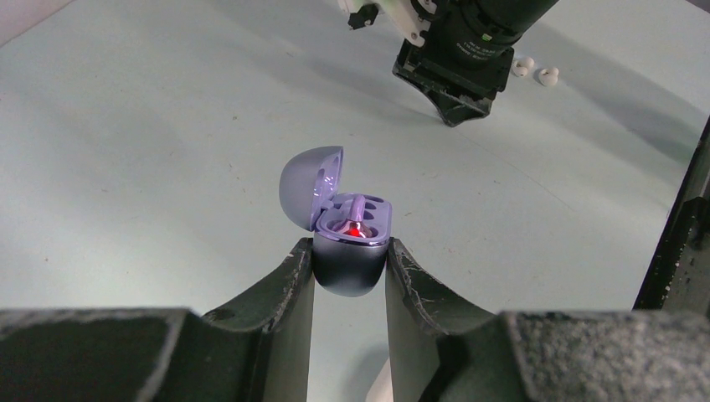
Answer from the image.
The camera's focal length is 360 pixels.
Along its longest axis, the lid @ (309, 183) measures 3.1 centimeters.
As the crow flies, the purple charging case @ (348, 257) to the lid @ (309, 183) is 2.9 centimeters.
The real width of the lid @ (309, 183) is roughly 2.1 centimeters.
